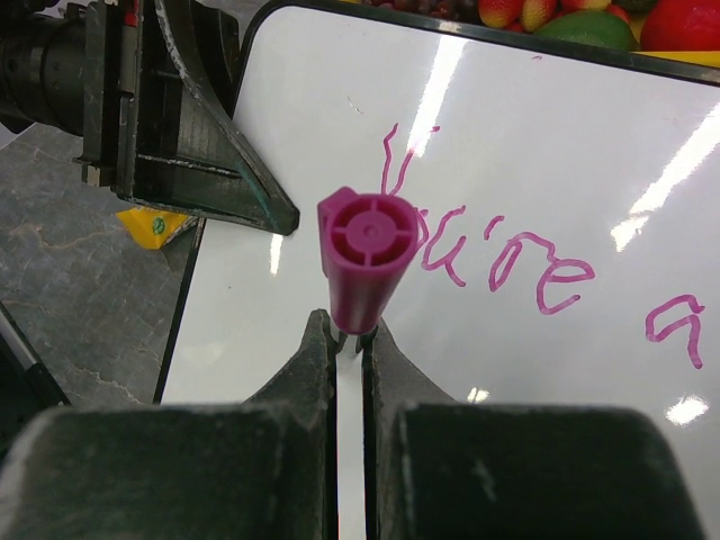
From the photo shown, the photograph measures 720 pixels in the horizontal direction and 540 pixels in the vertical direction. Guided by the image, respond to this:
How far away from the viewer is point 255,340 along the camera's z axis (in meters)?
0.233

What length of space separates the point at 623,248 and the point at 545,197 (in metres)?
0.034

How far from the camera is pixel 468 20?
408mm

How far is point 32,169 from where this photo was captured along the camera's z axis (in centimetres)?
47.7

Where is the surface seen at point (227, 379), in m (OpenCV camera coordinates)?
(-0.072, 0.060, 0.241)

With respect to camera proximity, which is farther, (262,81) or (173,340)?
(173,340)

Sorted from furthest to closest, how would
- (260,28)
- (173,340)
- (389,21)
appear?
(173,340)
(260,28)
(389,21)

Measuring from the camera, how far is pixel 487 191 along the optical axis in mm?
181

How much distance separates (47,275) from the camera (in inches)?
15.90

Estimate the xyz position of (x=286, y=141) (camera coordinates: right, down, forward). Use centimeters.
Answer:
(-3.6, -6.4, 21.9)

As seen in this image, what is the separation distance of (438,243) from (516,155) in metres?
0.047

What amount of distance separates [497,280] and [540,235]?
0.96 inches

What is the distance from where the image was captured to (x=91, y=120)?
0.662 ft

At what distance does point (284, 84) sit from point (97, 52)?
0.271 ft

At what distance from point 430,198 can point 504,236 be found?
0.035 m

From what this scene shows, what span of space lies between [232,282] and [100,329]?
0.202m

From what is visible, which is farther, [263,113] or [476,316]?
[263,113]

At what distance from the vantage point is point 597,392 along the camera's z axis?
0.167 m

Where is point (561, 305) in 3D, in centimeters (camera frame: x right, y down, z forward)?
(8.0, 1.4, 17.2)

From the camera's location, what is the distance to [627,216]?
6.34 inches

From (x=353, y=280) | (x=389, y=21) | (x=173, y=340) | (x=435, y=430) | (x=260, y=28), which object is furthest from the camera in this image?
(x=173, y=340)

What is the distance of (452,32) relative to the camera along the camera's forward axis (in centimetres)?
18.2

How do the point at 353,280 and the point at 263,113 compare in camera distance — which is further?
the point at 263,113
